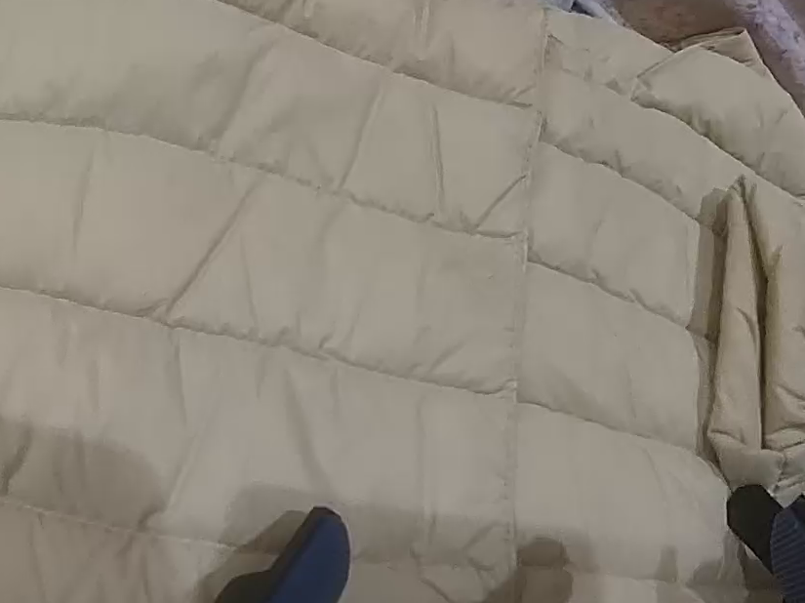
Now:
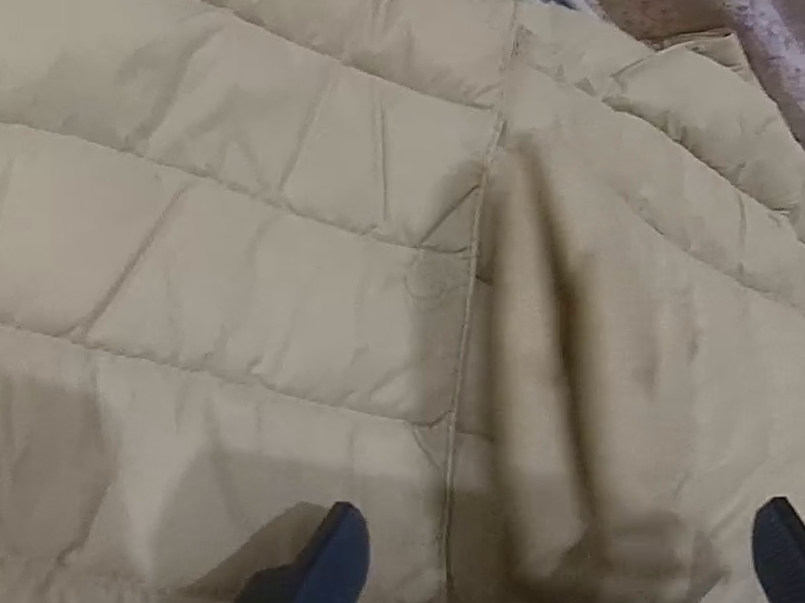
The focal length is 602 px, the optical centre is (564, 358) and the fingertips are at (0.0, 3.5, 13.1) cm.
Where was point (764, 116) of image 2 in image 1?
[780, 107]
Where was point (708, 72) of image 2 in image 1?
[725, 69]
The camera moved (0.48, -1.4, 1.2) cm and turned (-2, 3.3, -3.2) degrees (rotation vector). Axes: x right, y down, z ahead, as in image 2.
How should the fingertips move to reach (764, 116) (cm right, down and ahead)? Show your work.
Same point in image 1: (780, 107)
Lens distortion: too large to triangulate
Depth ≈ 24.0 cm
Right of the camera ≈ 8.8 cm
Down from the camera ≈ -10.6 cm
Offset = (right, down, depth) − fingertips = (8.8, -10.6, 24.0) − (0.0, 3.5, 13.1) = (8.8, -14.1, 10.9) cm
Is that point where the fingertips would close? no
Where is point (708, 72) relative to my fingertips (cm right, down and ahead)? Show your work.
Same point in image 1: (725, 69)
Lens distortion: too large to triangulate
Depth ≈ 22.3 cm
Right of the camera ≈ 6.0 cm
Down from the camera ≈ -11.7 cm
Offset = (right, down, depth) − fingertips = (6.0, -11.7, 22.3) − (0.0, 3.5, 13.1) = (6.0, -15.2, 9.2) cm
Is that point where the fingertips would close? no
